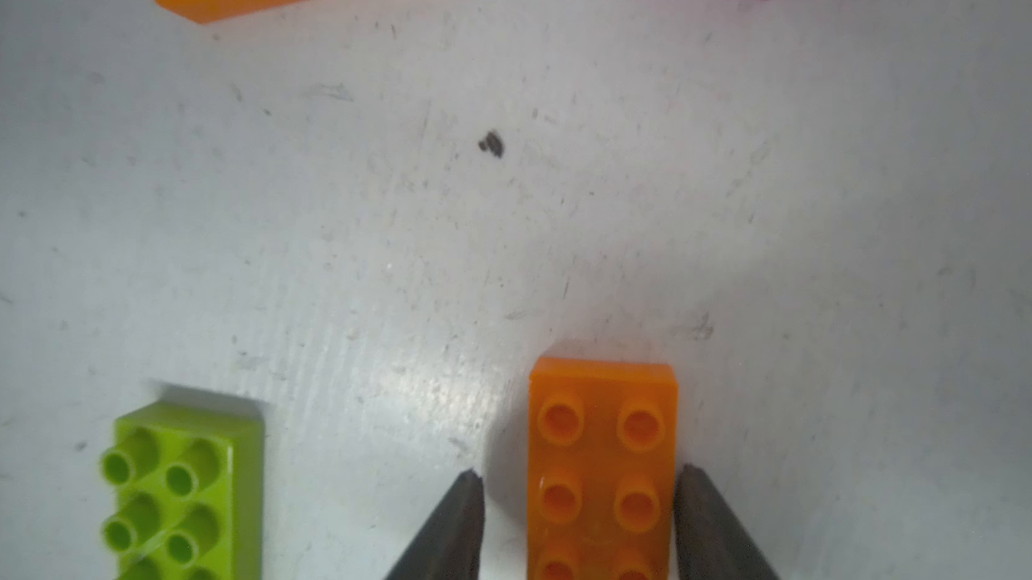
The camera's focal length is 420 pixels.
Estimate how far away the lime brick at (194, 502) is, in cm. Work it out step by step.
Physical span ≈ 3.5 cm
Edge pixels: (114, 502), (260, 502)
Span in the image = 260 − 114 = 146 px
Distance from the camera = focal length × physical span / span in the image = 420 × 3.5 / 146 = 10.1 cm
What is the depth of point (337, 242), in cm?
9.8
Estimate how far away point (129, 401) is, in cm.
11.0
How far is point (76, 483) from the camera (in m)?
0.114
